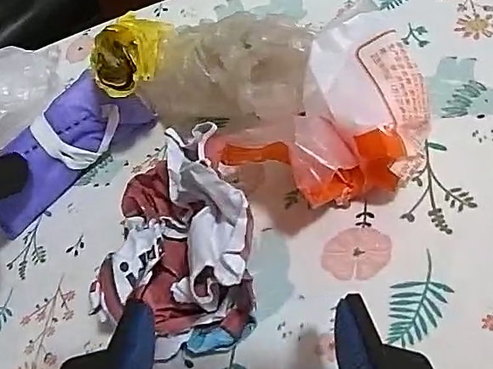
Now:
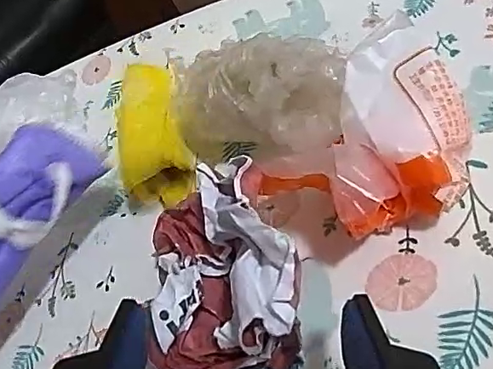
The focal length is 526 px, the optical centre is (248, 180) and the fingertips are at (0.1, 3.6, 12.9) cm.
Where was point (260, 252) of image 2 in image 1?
[216, 208]
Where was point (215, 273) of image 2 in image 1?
[178, 236]
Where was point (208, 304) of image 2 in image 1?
[168, 263]
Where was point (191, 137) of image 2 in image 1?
[164, 110]
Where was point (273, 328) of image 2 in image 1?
[224, 279]
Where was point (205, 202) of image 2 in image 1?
[170, 165]
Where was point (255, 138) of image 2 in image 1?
[226, 112]
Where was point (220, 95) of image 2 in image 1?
[193, 67]
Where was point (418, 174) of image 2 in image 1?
[374, 147]
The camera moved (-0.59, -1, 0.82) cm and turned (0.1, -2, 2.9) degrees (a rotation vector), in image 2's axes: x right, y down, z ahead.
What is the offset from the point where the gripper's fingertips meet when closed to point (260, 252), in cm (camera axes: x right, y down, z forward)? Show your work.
In image 1: (216, 208)
Lens distortion: small
Corrected for the turn = (216, 208) rotated by (-0.1, 2, -2.9) degrees = (236, 210)
Shift in y = 210 - 252 = -42 px
Pixels from centre = 210 - 180 = 30 px
Depth = (focal length · move down - pixels from centre · move ahead) / shift = (526 · (-1) - 30 · 0.82) / (-42) = (-526 - 24.6) / (-42) = -550.6 / (-42) = 13.1 cm
Right of the camera = (x - centre x) · depth / focal length = (260 - 248) · 13.1 / 526 = 0.3 cm
Down from the camera = (y - centre y) · depth / focal length = (252 - 180) · 13.1 / 526 = 1.8 cm
From the fingertips = (right, down, depth) - fingertips = (0.3, 1.8, 13.1) - (0.1, 3.6, 12.9) = (0.2, -1.8, 0.2) cm
Is that point where the fingertips would close? maybe
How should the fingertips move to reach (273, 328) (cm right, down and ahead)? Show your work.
In image 1: (224, 279)
Lens distortion: small
Corrected for the turn = (224, 279) rotated by (-0.1, 2, -2.9) degrees = (247, 280)
Shift in y = 280 - 328 = -48 px
Pixels from centre = 280 - 180 = 100 px
Depth = (focal length · move down - pixels from centre · move ahead) / shift = (526 · (-1) - 100 · 0.82) / (-48) = (-526 - 82) / (-48) = -608 / (-48) = 12.7 cm
Right of the camera = (x - centre x) · depth / focal length = (273 - 248) · 12.7 / 526 = 0.6 cm
Down from the camera = (y - centre y) · depth / focal length = (328 - 180) · 12.7 / 526 = 3.6 cm
From the fingertips = (right, down, depth) - fingertips = (0.6, 3.6, 12.7) - (0.1, 3.6, 12.9) = (0.5, 0.0, -0.2) cm
Is that point where the fingertips would close? yes
